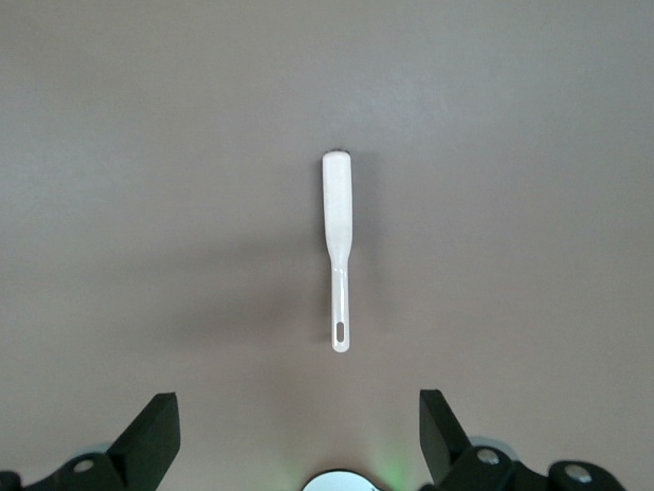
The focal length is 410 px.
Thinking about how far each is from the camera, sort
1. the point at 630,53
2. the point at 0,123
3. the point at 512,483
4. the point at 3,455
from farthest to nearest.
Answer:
the point at 3,455
the point at 0,123
the point at 630,53
the point at 512,483

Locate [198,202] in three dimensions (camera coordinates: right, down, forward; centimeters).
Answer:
(-19.4, -6.5, 61.7)

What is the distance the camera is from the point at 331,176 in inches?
22.02

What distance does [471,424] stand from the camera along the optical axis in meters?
0.679

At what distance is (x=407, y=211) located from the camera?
0.610 meters

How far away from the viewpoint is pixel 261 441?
2.294ft

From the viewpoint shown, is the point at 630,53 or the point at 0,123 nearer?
the point at 630,53

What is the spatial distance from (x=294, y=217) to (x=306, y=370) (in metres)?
0.254

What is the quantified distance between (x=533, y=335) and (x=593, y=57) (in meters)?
0.411

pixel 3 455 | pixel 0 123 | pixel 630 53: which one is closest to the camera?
pixel 630 53

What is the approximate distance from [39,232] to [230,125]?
0.350 meters

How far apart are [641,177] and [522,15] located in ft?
0.946

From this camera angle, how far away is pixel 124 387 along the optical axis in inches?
27.04

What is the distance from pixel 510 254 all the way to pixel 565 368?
217 millimetres

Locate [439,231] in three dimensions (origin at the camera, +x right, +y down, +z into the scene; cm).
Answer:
(16.9, -2.1, 61.4)

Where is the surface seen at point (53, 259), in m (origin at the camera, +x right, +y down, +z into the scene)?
(-0.435, 0.023, 0.645)

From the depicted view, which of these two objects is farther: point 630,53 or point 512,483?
point 630,53

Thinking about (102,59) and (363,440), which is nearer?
(102,59)

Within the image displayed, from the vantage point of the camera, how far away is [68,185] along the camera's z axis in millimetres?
618

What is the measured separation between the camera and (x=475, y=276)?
627 millimetres

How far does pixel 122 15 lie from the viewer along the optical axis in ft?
1.852

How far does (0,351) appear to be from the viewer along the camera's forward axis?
68.2 cm

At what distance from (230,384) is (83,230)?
0.340 metres
